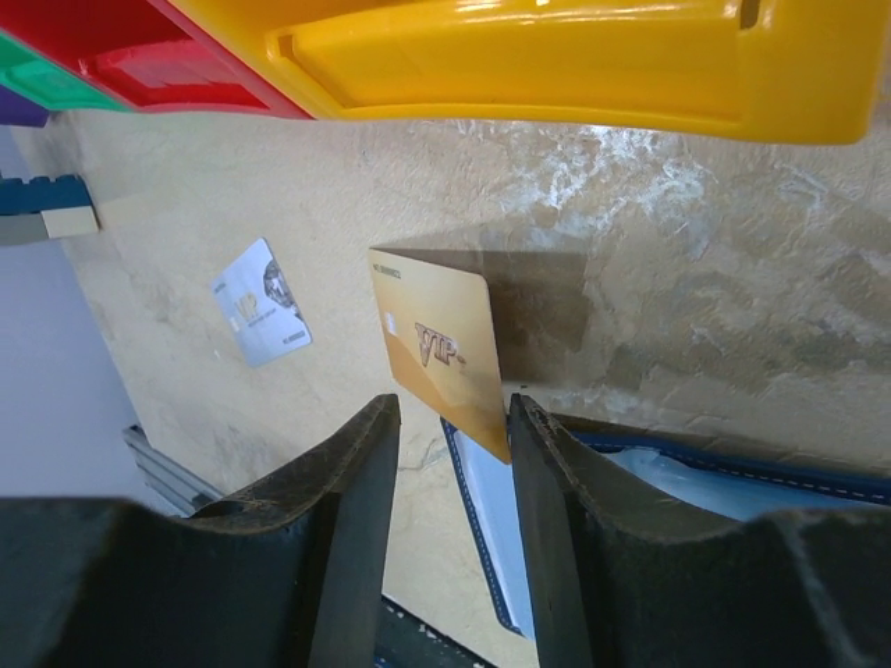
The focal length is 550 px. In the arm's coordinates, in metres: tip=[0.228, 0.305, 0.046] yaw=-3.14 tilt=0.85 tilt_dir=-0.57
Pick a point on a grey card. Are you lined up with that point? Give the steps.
Grey card: at (252, 292)
Where the gripper would land, going straight down: (485, 388)
Offset right in the picture: about -0.167 m
Offset up in the picture: about -0.020 m, after correcting for the viewing angle (in raw pixels, the point is above the landing spot)
Picture right, in the arm's axes = (cos(yaw), sin(yaw)) = (cos(-3.14), sin(-3.14)) = (-1.000, -0.002)
Picture up, in the arm's axes = (-sin(yaw), cos(yaw)) = (0.002, -1.000)
Move = offset right * picture right + offset up * picture up = -0.167 * (-1.000, -0.002) + (-0.020) * (0.002, -1.000) = (0.167, 0.020) m
Goal = tip + move = (0.228, 0.305) + (0.167, 0.020) = (0.395, 0.325) m
Length of the move = sqrt(0.167^2 + 0.020^2) = 0.168 m
Lined up (within 0.02 m)? 0.168 >= 0.02, so no
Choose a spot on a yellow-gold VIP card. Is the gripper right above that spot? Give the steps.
Yellow-gold VIP card: at (435, 309)
Where the gripper would land, going straight down: (485, 388)
Offset right in the picture: about -0.028 m
Offset up in the picture: about 0.014 m
Picture right, in the arm's axes = (cos(yaw), sin(yaw)) = (cos(-3.14), sin(-3.14)) = (-1.000, -0.002)
Picture up, in the arm's axes = (-sin(yaw), cos(yaw)) = (0.002, -1.000)
Move = offset right * picture right + offset up * picture up = -0.028 * (-1.000, -0.002) + 0.014 * (0.002, -1.000) = (0.028, -0.014) m
Goal = tip + move = (0.228, 0.305) + (0.028, -0.014) = (0.256, 0.291) m
Length of the move = sqrt(0.028^2 + (-0.014)^2) = 0.031 m
Lined up (within 0.02 m)? 0.031 >= 0.02, so no
